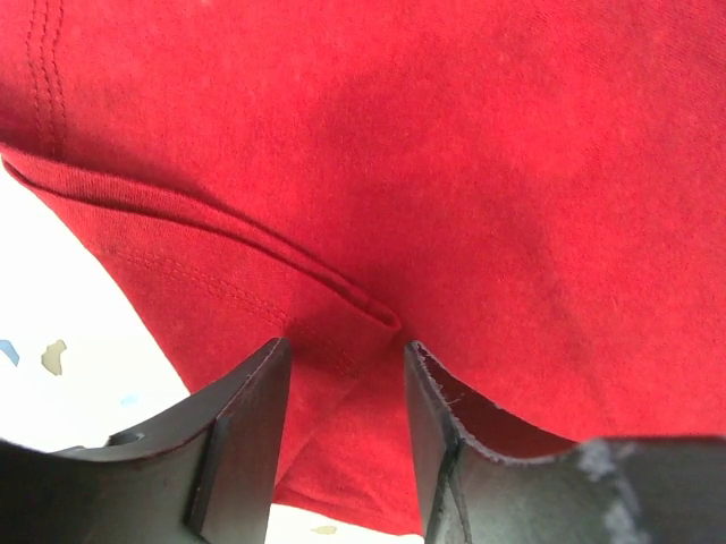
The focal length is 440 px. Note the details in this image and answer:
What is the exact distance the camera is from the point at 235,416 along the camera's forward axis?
0.084 meters

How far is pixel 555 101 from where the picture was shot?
0.118 metres

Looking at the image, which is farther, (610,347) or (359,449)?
(359,449)

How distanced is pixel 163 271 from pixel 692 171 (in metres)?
0.164

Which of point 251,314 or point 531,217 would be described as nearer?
point 531,217

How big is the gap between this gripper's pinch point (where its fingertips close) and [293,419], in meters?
0.041

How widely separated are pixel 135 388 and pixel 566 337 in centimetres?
16.4

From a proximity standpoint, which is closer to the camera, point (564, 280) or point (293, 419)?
point (564, 280)

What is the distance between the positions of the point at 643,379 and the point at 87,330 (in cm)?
20.2

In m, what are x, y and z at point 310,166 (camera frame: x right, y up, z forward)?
(-0.018, 0.033, 0.133)

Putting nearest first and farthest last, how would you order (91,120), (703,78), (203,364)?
(703,78) → (91,120) → (203,364)

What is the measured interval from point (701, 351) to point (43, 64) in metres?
0.221

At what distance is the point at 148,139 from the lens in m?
0.136

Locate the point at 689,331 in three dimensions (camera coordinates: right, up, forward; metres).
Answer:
(0.101, -0.018, 0.139)

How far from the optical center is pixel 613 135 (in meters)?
0.120

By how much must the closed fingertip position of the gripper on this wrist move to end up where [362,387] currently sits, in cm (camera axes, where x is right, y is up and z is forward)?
(0.5, -1.6, 1.3)

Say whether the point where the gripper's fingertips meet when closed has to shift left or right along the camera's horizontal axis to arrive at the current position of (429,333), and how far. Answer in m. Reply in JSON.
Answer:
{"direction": "right", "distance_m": 0.028}

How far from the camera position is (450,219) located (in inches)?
5.27

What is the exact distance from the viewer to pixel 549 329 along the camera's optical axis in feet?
0.472

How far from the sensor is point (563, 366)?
0.149m

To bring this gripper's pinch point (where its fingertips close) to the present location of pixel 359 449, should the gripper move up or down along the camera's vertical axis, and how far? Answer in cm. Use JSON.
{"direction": "down", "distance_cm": 4.4}

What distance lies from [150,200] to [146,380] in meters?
0.078

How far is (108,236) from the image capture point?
0.141m

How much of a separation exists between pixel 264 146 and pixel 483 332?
92 mm

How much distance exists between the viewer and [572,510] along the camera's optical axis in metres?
0.036

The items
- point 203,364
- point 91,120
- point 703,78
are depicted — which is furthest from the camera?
point 203,364

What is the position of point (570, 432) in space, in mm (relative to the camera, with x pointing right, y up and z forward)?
(72, -57, 158)
